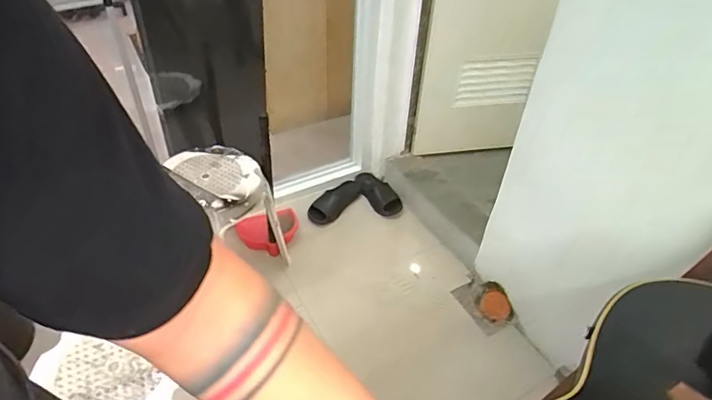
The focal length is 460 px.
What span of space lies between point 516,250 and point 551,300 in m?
0.21

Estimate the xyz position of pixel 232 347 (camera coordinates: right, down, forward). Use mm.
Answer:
(-88, 105, 330)

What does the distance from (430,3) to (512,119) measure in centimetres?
52.0

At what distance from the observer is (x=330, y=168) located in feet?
6.60

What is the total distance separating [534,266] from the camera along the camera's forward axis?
140.0cm

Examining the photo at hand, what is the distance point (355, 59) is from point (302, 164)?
0.57 metres

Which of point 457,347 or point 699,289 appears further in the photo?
point 457,347

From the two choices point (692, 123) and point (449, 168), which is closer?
point (692, 123)

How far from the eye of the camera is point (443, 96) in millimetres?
1817

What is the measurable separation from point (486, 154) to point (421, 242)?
467mm

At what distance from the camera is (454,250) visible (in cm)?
167.0

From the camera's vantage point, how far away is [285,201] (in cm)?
183.9

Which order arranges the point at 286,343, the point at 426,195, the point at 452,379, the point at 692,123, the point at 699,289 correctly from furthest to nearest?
the point at 426,195 → the point at 452,379 → the point at 692,123 → the point at 699,289 → the point at 286,343

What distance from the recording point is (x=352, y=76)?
2.27 m

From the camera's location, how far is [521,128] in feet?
4.94

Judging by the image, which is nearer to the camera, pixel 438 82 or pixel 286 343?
pixel 286 343

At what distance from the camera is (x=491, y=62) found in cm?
165.3

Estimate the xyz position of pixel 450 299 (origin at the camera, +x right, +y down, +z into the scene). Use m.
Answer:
(0.315, 0.330, 1.544)

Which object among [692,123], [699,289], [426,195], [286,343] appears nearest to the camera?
[286,343]

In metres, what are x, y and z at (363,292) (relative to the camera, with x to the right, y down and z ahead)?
(0.026, 0.321, 1.608)

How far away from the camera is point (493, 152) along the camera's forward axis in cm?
187.0

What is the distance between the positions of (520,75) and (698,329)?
4.037 ft

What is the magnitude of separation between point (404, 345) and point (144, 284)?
1309mm
